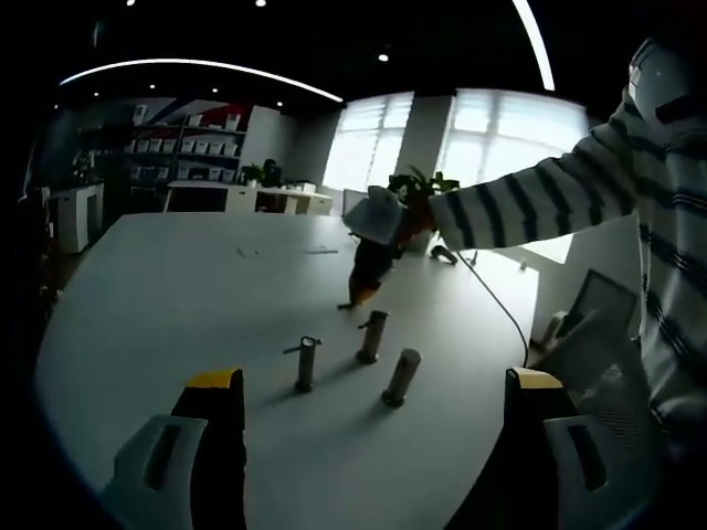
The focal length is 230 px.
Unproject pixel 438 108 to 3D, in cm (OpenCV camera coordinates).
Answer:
(89.4, -214.6, 247.7)

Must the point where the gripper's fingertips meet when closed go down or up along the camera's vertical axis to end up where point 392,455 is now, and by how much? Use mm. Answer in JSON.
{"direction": "down", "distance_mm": 102}

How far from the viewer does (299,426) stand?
0.544 feet

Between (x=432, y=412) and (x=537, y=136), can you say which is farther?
(x=537, y=136)

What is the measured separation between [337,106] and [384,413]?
515.6 centimetres

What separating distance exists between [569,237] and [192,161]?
243.74 inches

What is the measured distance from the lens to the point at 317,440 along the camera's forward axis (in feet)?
0.517

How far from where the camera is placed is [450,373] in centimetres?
28.2

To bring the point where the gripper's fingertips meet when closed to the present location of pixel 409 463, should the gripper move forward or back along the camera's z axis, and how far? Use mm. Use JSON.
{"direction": "forward", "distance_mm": 34}

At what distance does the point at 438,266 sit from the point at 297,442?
766mm

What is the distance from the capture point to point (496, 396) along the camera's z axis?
0.801ft

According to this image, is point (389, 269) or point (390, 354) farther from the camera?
point (389, 269)

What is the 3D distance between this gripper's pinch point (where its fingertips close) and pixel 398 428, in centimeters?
12.0

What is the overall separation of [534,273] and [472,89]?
2470mm

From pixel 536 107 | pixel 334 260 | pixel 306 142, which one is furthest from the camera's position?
pixel 306 142

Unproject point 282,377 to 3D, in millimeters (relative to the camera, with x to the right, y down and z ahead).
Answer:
(-92, 111, 215)

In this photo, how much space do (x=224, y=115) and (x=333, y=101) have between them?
2403 mm

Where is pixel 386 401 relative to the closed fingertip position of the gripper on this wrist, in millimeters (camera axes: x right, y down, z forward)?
(13, 78, 102)

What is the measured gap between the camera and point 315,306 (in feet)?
1.219

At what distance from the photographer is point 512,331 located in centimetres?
44.1

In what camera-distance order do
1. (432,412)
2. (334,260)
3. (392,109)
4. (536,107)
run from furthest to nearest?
(392,109) → (536,107) → (334,260) → (432,412)

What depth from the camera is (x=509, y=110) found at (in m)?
1.892

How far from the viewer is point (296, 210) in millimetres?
3451

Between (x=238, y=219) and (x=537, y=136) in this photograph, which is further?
(x=537, y=136)

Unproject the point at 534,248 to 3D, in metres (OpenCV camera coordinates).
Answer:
(1.666, -0.221, 1.965)

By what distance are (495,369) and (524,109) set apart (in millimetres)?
2917

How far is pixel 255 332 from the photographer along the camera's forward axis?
26.8 cm
